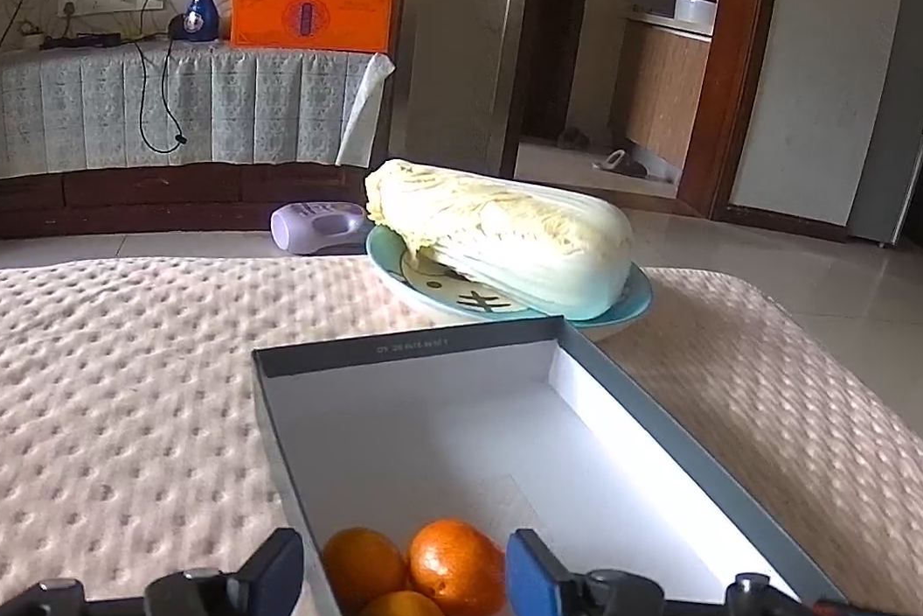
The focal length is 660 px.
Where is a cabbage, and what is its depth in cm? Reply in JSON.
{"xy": [550, 247], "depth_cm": 39.9}
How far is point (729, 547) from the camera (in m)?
0.252
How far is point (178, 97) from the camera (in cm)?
146.4
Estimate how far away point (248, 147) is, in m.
1.583
